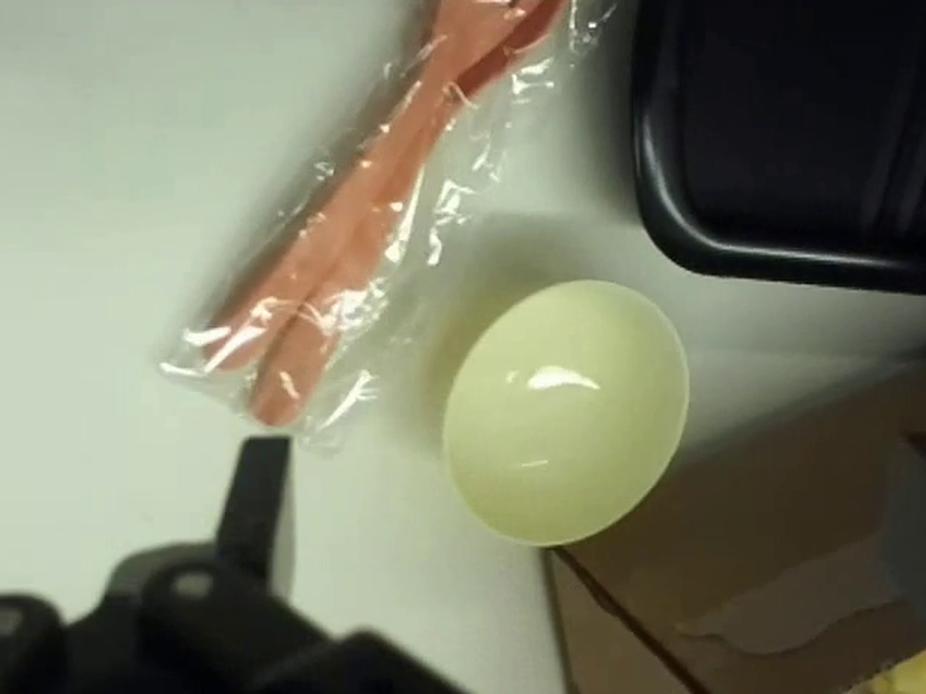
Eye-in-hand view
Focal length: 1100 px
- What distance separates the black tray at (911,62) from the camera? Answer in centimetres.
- Around 37.4 cm.
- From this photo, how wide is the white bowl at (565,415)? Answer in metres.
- About 0.084 m.
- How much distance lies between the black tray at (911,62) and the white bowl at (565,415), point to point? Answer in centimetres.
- It comes to 16.9 cm.
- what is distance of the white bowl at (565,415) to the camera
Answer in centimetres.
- 36.9 cm, roughly.
